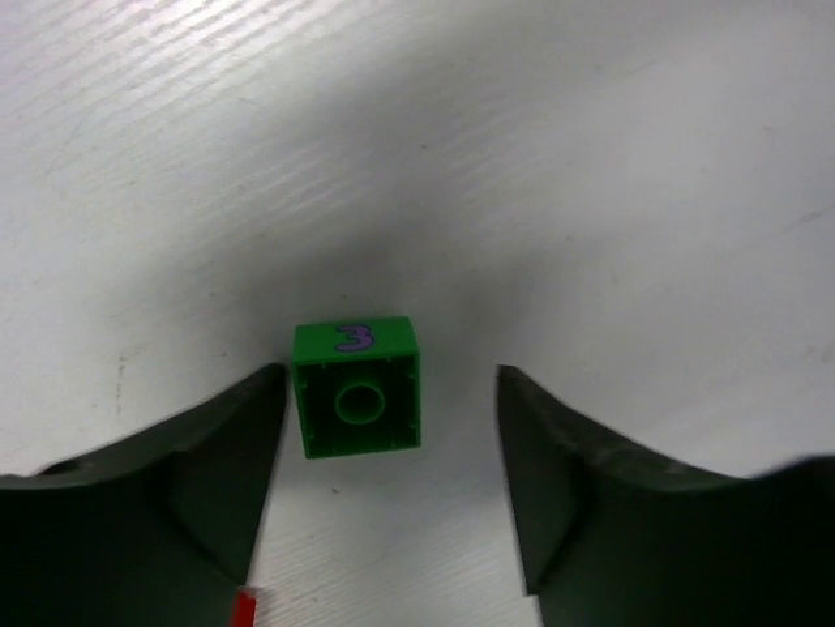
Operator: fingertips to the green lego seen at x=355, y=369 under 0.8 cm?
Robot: no
